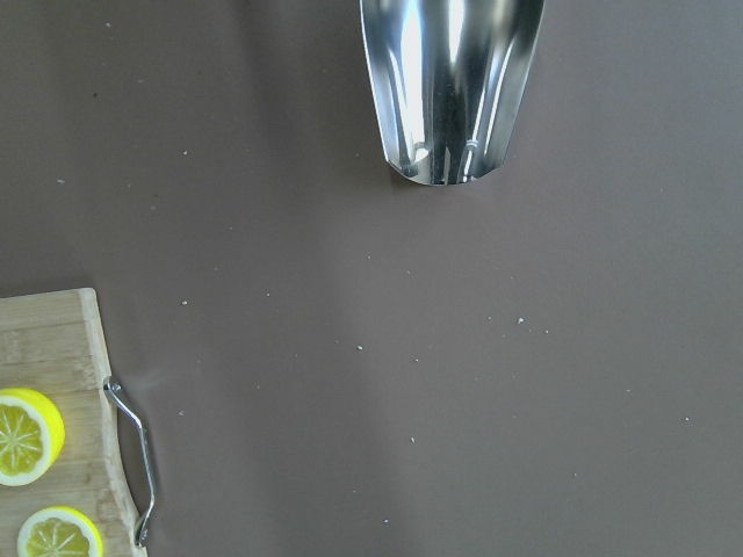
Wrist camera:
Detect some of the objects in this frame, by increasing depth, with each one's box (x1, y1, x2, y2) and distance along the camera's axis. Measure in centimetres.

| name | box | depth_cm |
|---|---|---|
| metal scoop | [361, 0, 543, 186] | 30.4 |
| yellow lemon slice | [0, 388, 65, 486] | 33.3 |
| wooden cutting board | [0, 289, 146, 557] | 34.4 |

